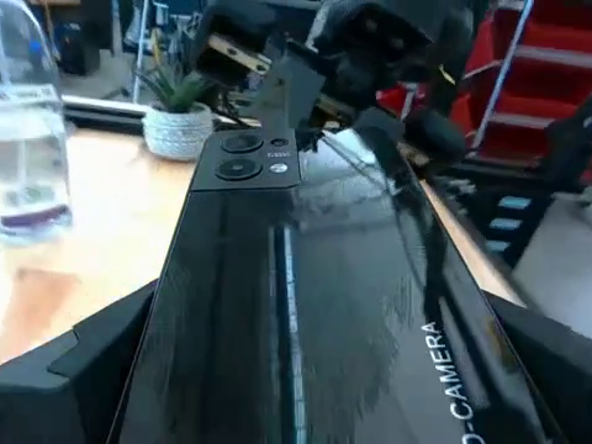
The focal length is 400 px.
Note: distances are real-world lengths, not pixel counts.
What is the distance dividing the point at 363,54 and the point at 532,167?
617 mm

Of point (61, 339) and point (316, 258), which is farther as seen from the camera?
point (316, 258)

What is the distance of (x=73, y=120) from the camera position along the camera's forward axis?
61.2cm

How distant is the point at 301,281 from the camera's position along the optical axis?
9.9 centimetres

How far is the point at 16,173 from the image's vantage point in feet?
1.019

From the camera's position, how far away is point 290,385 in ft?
0.262

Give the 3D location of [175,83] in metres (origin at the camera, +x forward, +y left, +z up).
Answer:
(0.534, 0.164, 0.188)

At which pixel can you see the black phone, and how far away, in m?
[304,296], 0.096 m

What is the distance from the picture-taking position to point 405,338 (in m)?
0.087

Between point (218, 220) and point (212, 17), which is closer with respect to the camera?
point (218, 220)

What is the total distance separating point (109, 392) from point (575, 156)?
79.4 centimetres

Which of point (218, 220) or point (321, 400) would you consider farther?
point (218, 220)

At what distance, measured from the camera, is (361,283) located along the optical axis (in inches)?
3.84

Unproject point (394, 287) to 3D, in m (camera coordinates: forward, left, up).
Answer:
(0.096, -0.023, -0.016)

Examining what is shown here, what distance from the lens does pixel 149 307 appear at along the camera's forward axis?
0.083 m

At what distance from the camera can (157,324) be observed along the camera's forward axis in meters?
0.086

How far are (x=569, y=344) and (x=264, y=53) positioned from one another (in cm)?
22.3

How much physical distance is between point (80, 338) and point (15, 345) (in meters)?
0.235
